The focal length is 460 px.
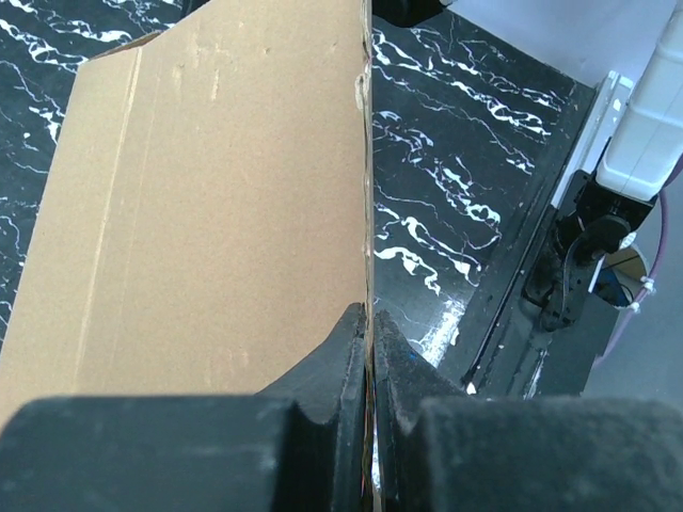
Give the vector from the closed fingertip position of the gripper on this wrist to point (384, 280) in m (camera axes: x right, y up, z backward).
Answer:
(0.039, -0.007, -0.358)

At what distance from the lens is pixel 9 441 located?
3.3 centimetres

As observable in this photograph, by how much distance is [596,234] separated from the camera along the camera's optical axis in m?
0.453

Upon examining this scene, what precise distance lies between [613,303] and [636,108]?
10.47 inches

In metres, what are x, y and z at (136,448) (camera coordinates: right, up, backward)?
(-0.014, -0.013, -0.032)

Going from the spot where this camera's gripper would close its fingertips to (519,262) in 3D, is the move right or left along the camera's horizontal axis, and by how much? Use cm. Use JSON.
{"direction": "right", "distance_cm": 20.3}

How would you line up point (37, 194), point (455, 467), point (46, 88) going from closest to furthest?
point (455, 467) → point (37, 194) → point (46, 88)

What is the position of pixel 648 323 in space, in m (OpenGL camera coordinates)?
(0.369, -0.081, -0.523)

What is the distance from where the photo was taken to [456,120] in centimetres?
59.2

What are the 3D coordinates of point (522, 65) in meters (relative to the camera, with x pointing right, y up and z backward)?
(0.258, 0.272, -0.638)

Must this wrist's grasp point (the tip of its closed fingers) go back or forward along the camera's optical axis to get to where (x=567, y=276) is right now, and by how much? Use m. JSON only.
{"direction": "forward", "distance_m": 0.366}

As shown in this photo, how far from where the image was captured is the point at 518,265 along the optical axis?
53.3 cm

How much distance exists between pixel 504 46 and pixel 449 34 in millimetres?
82

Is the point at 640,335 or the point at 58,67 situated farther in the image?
the point at 58,67

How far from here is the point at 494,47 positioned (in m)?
0.644

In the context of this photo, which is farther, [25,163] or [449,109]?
[449,109]

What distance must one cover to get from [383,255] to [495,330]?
0.151m

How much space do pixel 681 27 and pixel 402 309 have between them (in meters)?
0.337

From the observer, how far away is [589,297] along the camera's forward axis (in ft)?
1.721

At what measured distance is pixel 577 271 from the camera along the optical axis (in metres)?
0.526

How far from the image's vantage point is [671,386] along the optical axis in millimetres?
500

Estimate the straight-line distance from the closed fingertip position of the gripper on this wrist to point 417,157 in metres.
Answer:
0.448

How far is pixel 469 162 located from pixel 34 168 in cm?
48.8

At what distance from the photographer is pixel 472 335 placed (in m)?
0.499

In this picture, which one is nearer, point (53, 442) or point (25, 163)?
point (53, 442)

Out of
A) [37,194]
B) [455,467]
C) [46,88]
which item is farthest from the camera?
[46,88]

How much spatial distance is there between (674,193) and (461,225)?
32.0 centimetres
